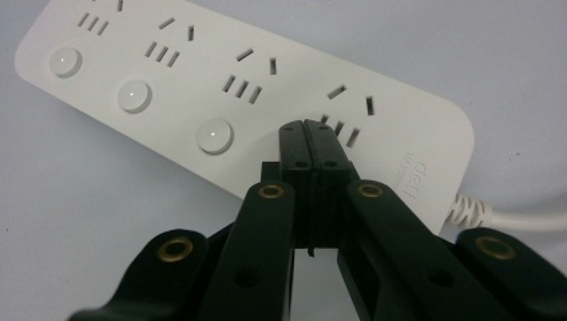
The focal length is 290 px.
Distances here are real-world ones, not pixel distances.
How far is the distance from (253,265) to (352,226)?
0.030 meters

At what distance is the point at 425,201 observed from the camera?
0.106 meters

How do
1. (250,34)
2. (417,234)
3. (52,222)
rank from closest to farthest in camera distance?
(417,234) < (250,34) < (52,222)

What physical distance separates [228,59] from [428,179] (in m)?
0.099

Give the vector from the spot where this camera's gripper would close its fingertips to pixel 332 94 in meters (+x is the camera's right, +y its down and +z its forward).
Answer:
(0.011, -0.030, 0.011)

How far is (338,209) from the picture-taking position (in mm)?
82

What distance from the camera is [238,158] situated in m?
0.122

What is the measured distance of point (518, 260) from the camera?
5.7cm

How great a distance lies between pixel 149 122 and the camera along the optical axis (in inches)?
5.19

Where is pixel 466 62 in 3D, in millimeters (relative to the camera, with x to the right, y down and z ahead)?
(94, -51, 148)

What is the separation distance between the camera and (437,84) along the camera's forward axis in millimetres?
147

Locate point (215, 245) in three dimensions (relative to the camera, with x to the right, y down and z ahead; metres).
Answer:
(-0.016, 0.020, 0.068)

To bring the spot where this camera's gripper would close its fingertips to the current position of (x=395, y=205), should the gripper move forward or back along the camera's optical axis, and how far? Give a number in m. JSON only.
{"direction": "back", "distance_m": 0.040}

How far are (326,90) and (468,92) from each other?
0.077 metres

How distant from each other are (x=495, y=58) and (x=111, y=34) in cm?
19.5

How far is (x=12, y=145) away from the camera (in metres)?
0.177

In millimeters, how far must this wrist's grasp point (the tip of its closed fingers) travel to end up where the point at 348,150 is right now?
17

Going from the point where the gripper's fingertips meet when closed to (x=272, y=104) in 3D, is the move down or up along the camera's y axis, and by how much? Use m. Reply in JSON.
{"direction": "up", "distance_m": 0.026}

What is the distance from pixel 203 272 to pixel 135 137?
95mm

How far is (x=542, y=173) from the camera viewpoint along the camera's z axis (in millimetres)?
131

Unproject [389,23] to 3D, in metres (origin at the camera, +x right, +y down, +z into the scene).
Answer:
(0.059, -0.076, 0.159)

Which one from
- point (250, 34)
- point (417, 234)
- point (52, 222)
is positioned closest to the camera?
point (417, 234)

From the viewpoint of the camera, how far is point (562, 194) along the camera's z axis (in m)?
0.127

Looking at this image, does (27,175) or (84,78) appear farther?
(27,175)

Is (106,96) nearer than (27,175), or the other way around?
(106,96)

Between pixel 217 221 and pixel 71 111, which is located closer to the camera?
pixel 217 221

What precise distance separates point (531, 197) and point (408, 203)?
69 millimetres
